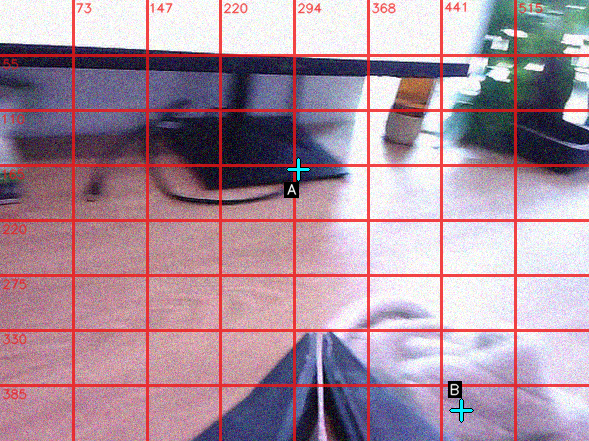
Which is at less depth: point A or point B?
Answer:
point B
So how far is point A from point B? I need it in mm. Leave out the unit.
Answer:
364
